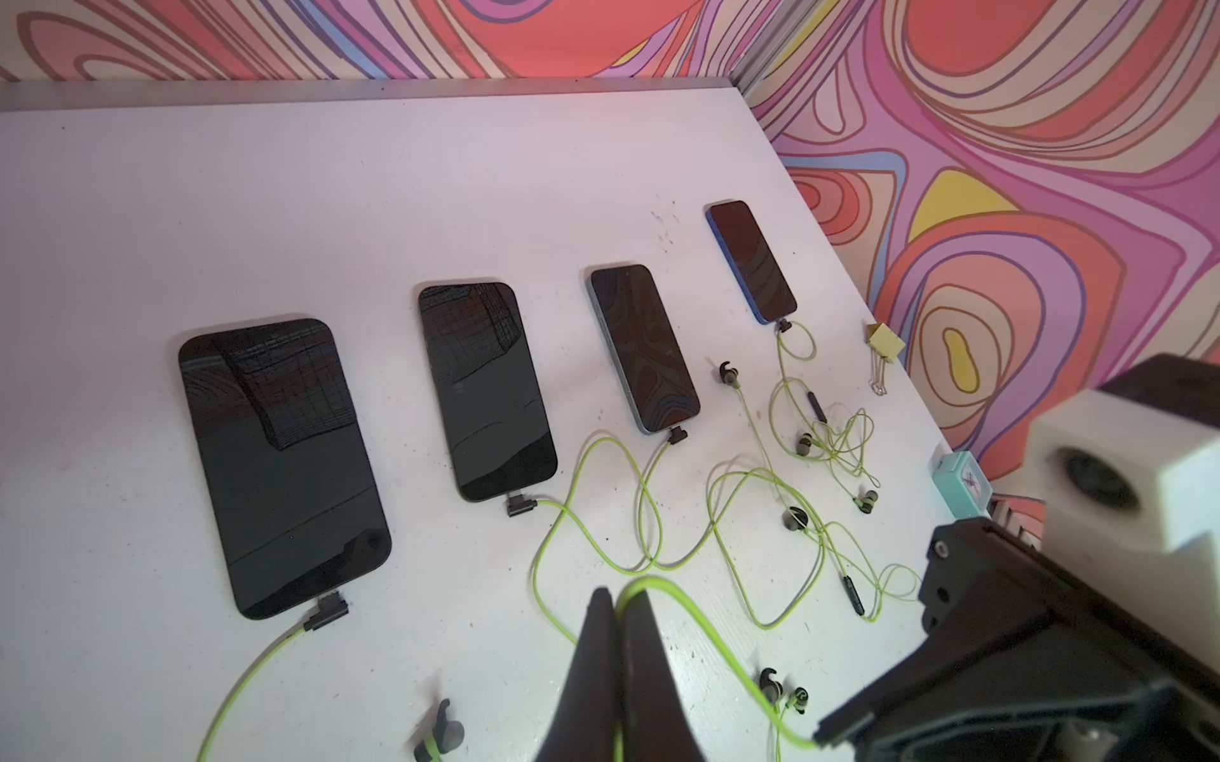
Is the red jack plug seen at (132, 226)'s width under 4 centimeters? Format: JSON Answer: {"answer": null}
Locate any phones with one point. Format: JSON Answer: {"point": [485, 388]}
